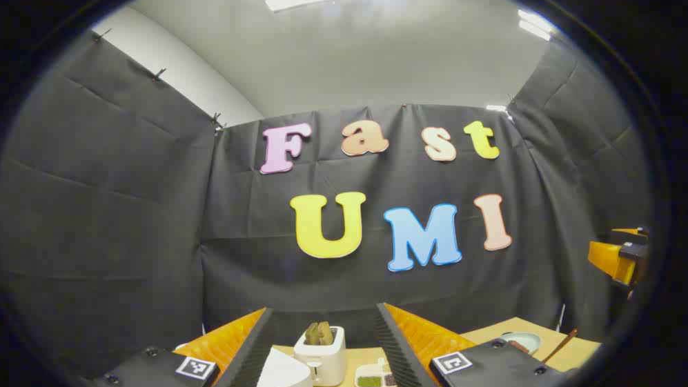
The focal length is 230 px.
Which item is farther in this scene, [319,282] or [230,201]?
[230,201]

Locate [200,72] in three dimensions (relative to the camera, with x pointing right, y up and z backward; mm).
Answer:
(-1785, 1889, -2024)

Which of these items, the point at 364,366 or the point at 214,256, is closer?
the point at 364,366

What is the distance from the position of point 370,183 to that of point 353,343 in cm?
89.0

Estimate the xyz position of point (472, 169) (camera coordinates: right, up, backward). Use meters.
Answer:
(0.699, 0.163, -1.049)

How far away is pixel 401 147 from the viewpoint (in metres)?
1.14

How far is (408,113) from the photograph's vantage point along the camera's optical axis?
1.23 meters

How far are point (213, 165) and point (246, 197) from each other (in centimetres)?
40.0

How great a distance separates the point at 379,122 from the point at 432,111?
356 millimetres

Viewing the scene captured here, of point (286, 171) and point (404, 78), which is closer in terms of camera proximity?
point (286, 171)

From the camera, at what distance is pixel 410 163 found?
3.607 feet

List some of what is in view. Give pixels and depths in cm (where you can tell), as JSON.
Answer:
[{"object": "white toaster", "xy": [321, 360], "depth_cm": 41.7}, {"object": "small divided dish", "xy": [374, 379]}]

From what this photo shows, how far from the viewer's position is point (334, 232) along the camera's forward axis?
1001mm

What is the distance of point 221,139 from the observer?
1303 millimetres

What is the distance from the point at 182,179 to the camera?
3.174 ft

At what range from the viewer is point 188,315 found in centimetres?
73.6

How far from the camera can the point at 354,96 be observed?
280.6 cm

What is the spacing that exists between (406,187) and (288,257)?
2.232ft
